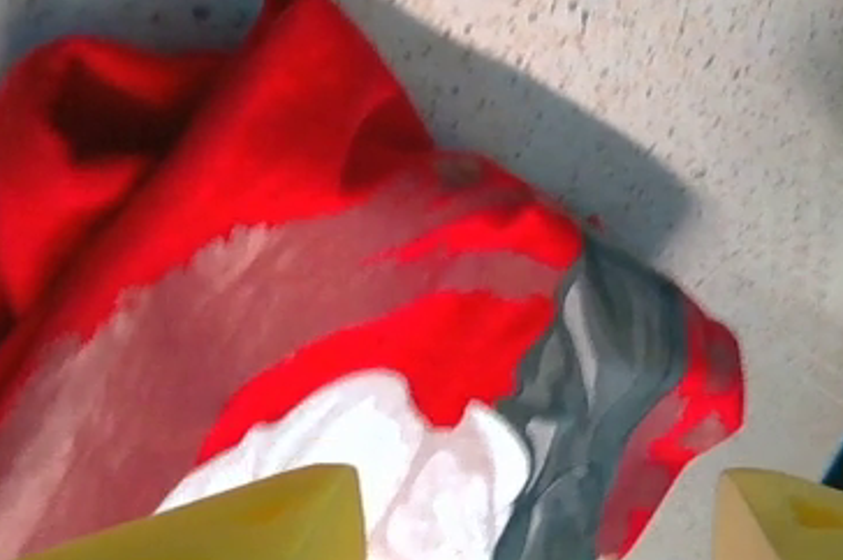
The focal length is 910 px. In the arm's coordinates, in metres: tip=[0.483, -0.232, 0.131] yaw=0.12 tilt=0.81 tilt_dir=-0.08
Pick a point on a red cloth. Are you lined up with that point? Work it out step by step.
Red cloth: pixel (116, 165)
Spot straight below the gripper: (141, 168)
Offset right in the image ~ -0.003 m
Offset up in the image ~ 0.001 m
Image right, in the arm's axes = (cos(yaw), sin(yaw)) = (cos(0.12), sin(0.12)) = (0.993, 0.120)
Image up, in the arm's axes = (-sin(yaw), cos(yaw)) = (-0.120, 0.993)
Move = offset right * image right + offset up * image up = -0.003 * (0.993, 0.120) + 0.001 * (-0.120, 0.993) = (-0.003, 0.001) m
Goal = tip + move = (0.483, -0.232) + (-0.003, 0.001) = (0.480, -0.231) m
Distance to move = sqrt((-0.003)**2 + 0.001**2) = 0.003 m
Lined up (within 0.02 m)? 0.003 < 0.02, so yes
